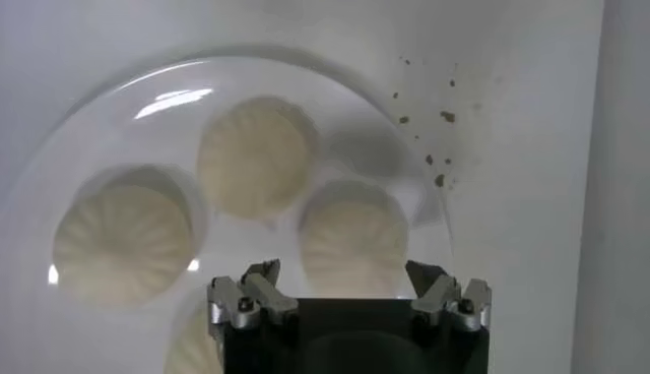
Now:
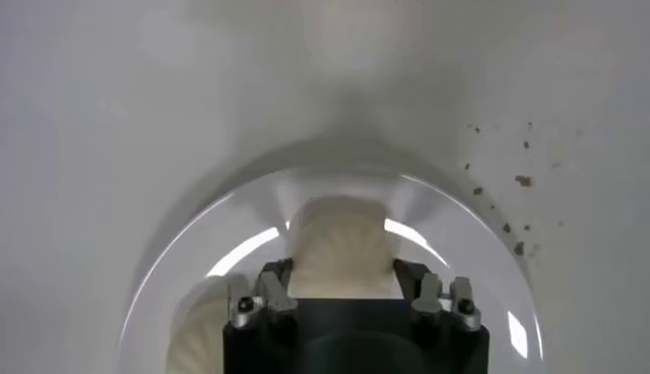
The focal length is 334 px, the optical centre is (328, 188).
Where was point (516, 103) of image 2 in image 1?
[445, 42]
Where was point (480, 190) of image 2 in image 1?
[406, 119]
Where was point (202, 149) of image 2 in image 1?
[127, 40]
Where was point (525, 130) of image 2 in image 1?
[452, 69]
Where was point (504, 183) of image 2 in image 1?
[429, 116]
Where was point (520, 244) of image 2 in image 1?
[440, 176]
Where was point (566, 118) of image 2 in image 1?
[490, 64]
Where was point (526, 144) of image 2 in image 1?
[452, 83]
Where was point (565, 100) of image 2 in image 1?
[490, 47]
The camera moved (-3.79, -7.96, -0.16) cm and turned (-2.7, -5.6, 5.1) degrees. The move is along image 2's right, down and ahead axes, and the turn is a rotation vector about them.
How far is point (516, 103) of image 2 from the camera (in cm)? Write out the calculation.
Match in image 1: (445, 42)
Lens distortion: small
Corrected for the turn = (445, 42) rotated by (2.7, 5.6, -5.1) degrees = (471, 5)
Shift in y = 5 - 103 = -98 px
Pixels from centre = 5 - 188 = -183 px
Depth = (focal length * move down - pixels from centre * move ahead) / shift = (334 * (-7.96) - (-183) * (-0.16)) / (-98) = (-2658.64 - 29.28) / (-98) = -2687.92 / (-98) = 27.4 cm
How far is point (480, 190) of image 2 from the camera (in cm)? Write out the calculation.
Match in image 1: (406, 119)
Lens distortion: small
Corrected for the turn = (406, 119) rotated by (2.7, 5.6, -5.1) degrees = (435, 92)
Shift in y = 92 - 190 = -98 px
Pixels from centre = 92 - 188 = -96 px
Depth = (focal length * move down - pixels from centre * move ahead) / shift = (334 * (-7.96) - (-96) * (-0.16)) / (-98) = (-2658.64 - 15.36) / (-98) = -2674 / (-98) = 27.3 cm
